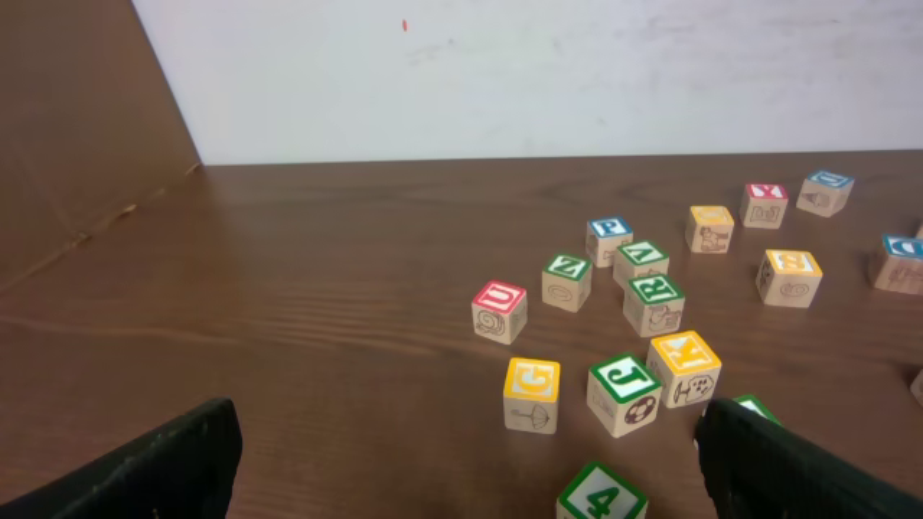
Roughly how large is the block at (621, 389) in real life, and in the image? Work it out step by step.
Real span ≈ 4.0 cm
Edge pixels: (608, 360), (639, 427)
Span in the image = √((639 − 608)² + (427 − 360)²) = 74 px
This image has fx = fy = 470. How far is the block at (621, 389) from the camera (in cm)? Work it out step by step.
Distance from the camera = focal length × real span ÷ span in the image = 470 × 4.0 ÷ 74 = 25.4 cm
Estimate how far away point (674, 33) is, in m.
0.500
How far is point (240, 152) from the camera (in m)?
0.664
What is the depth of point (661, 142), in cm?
56.6
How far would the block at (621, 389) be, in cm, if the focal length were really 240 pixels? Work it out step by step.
Distance from the camera = focal length × real span ÷ span in the image = 240 × 4.0 ÷ 74 = 13.0 cm
